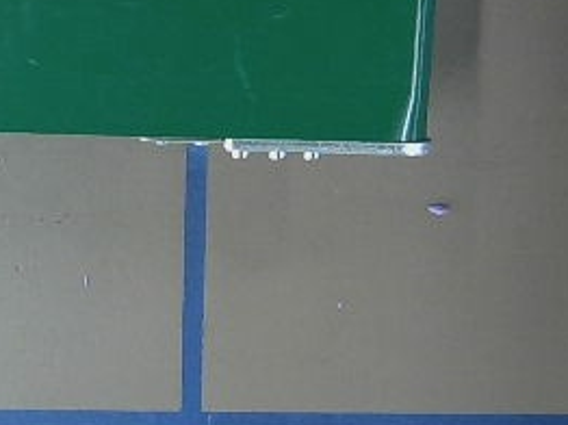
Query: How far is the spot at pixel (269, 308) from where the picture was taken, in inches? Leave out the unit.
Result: 19.2
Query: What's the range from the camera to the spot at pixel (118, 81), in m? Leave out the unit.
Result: 0.378
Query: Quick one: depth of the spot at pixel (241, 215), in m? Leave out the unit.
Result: 0.474
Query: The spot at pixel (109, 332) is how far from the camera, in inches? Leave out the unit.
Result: 19.0
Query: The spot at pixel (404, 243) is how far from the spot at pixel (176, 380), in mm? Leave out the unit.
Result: 128
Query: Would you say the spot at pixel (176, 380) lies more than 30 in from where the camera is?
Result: No.
